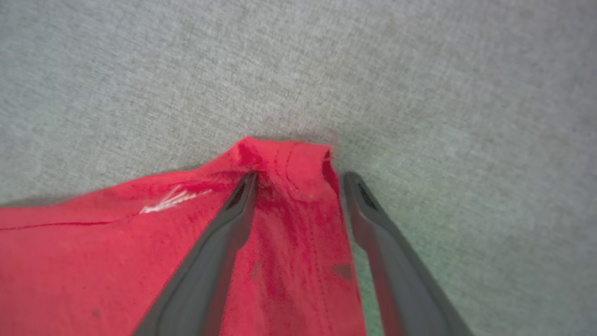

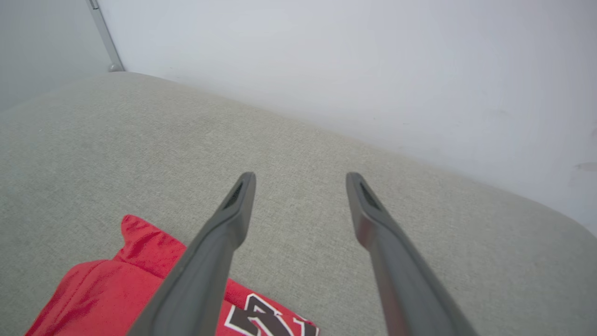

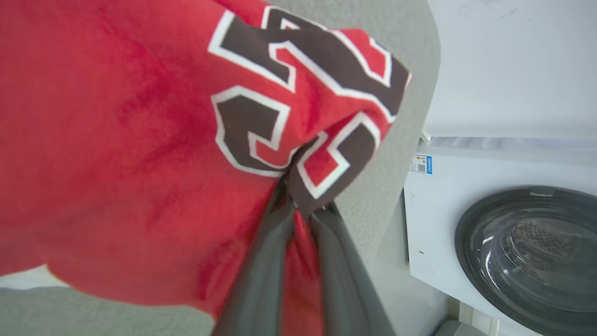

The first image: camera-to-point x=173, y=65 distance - 86 mm
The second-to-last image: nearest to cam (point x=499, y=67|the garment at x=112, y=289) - the garment at x=112, y=289
